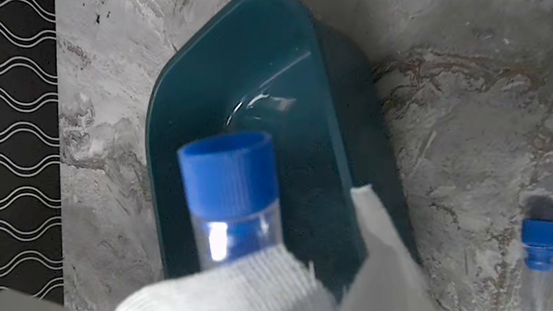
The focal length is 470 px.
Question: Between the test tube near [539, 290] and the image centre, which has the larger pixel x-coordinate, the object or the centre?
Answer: the object

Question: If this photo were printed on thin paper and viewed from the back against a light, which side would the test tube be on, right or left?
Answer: left

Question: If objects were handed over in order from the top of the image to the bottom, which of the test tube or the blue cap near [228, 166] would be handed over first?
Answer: the blue cap

